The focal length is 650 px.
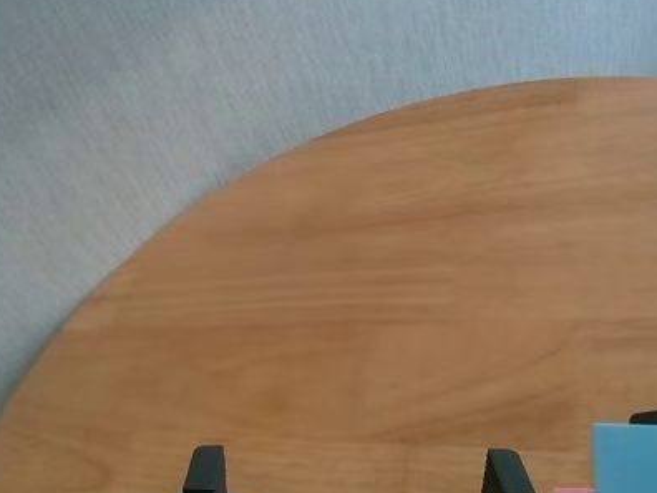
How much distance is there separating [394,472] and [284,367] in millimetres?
97

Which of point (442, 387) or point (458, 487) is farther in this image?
point (442, 387)

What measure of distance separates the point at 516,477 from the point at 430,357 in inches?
7.39

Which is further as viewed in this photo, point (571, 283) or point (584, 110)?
point (584, 110)

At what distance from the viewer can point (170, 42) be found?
1.584 feet

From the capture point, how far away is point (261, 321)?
0.405 meters

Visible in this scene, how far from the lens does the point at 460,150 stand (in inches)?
18.34

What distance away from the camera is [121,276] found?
488 mm

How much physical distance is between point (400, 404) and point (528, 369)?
66 millimetres

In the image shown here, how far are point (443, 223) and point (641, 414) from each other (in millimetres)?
214

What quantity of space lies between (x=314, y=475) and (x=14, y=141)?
11.34 inches

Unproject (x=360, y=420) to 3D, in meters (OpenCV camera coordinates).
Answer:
(0.017, 0.089, 0.328)

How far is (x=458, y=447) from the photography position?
300 mm

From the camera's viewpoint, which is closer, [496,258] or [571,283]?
[571,283]

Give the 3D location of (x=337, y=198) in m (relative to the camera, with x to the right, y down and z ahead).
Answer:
(0.006, -0.034, 0.471)

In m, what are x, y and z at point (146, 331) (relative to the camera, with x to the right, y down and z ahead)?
(-0.122, 0.057, 0.433)

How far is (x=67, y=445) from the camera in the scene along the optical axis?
1.242 feet

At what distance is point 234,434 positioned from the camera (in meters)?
0.347

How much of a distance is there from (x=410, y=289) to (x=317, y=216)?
107 mm

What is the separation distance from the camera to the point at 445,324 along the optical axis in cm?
35.7

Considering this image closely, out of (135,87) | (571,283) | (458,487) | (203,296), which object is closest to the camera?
(458,487)

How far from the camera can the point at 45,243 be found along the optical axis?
45.4 centimetres

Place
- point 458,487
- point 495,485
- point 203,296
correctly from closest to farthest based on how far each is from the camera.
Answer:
point 495,485
point 458,487
point 203,296
